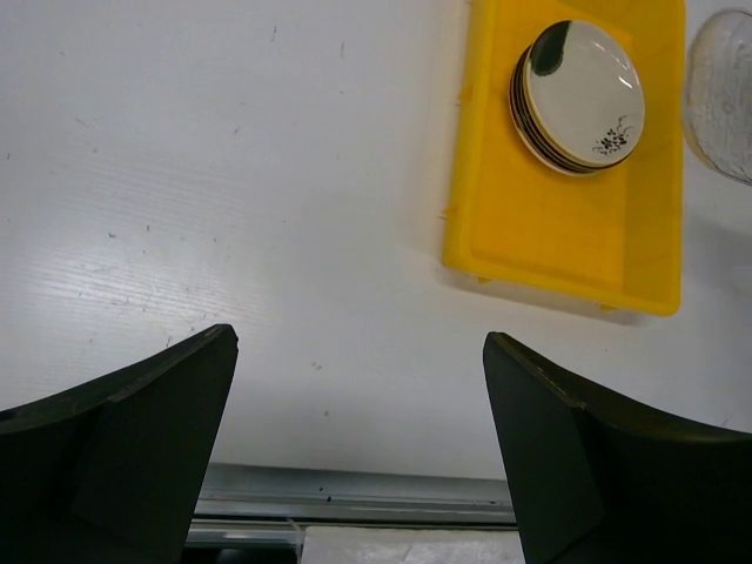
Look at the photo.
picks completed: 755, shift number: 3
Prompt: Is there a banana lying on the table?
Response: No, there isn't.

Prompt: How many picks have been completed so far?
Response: 755 picks

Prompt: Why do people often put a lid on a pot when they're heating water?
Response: A lid keeps the heat and steam in, so the water boils sooner.

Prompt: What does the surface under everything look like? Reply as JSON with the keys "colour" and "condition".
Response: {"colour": "white", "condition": "scuffed with small dark marks"}

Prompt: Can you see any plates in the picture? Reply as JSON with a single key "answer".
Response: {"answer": "yes"}

Prompt: The bin at pixel (552,241) on the left side of the tool? Answer yes or no.
Response: no

